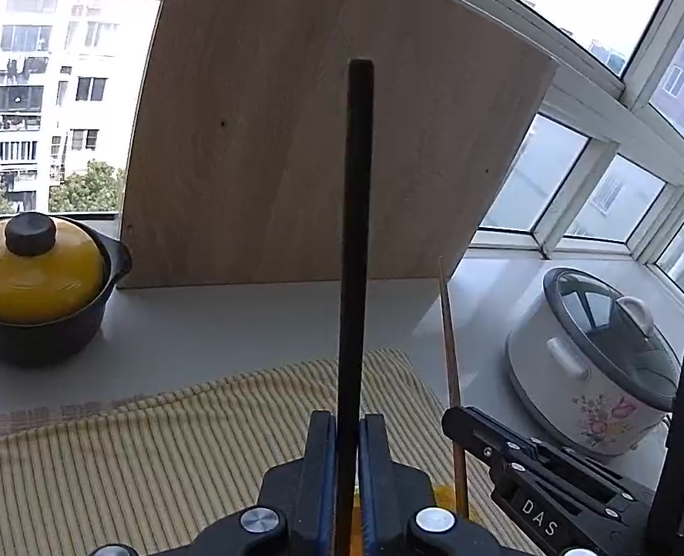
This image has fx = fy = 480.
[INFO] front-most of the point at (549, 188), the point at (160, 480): the point at (160, 480)
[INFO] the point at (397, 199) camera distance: 639 millimetres
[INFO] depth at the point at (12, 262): 341 millimetres
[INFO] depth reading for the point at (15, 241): 341 millimetres
